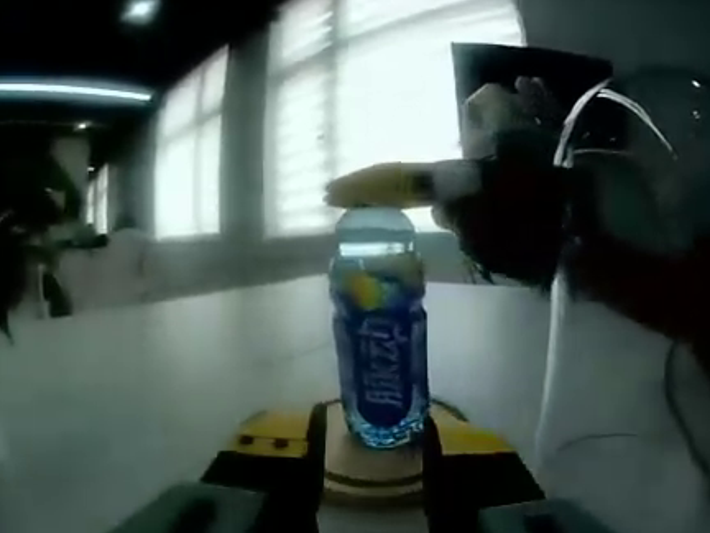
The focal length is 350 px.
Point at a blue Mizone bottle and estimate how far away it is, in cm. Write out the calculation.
Location: (377, 265)
Edges: (334, 330), (426, 325)
Span in pixels = sqrt((426 - 334)^2 + (330 - 325)^2) = 92 px
True span: about 6.6 cm
Distance = focal length * true span / span in pixels = 350 * 6.6 / 92 = 25.1 cm
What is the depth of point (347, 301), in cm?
23.8
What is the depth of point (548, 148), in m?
0.236
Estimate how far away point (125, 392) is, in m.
0.321
